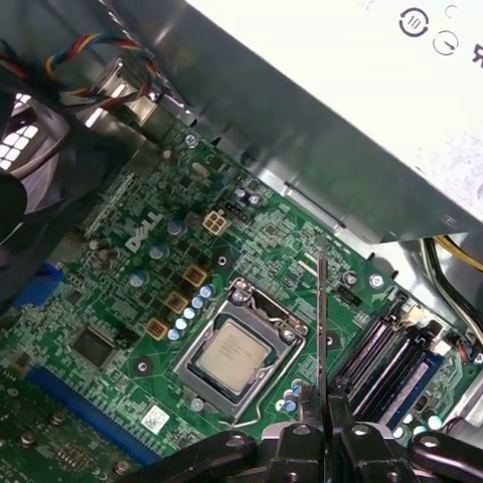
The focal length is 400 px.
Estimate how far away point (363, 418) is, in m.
0.21
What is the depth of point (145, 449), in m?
0.22
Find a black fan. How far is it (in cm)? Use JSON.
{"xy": [32, 215], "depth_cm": 16.4}
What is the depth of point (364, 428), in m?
0.11
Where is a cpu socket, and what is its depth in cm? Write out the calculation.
Pixel: (252, 337)
Edges: (205, 406), (275, 303)
Size in pixels = √((275 - 205)² + (406 - 303)²) = 125 px
Actual size ≈ 7.0 cm
Distance from the camera = focal length × actual size / size in pixels = 400 × 7.0 / 125 = 22.4 cm
